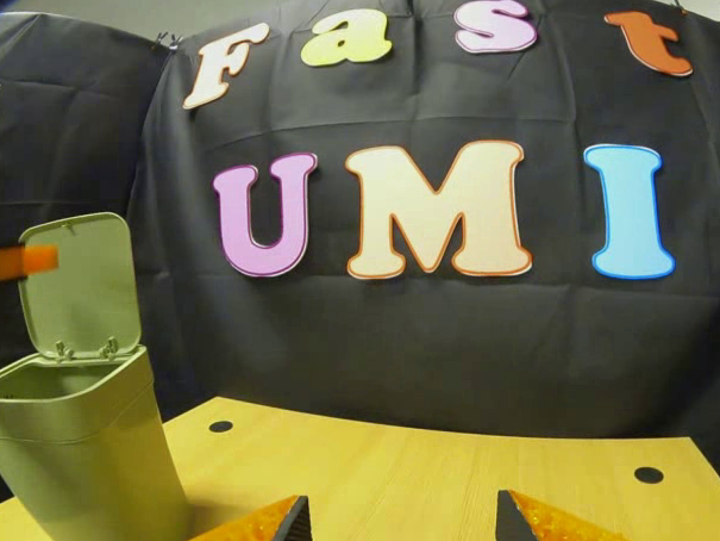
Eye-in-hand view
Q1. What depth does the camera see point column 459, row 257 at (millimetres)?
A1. Point column 459, row 257 is at a depth of 732 mm.

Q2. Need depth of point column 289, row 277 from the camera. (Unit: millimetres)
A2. From the lens, point column 289, row 277 is about 864 mm away.

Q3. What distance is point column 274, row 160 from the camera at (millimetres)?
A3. Seen from the camera, point column 274, row 160 lies at a depth of 883 mm.

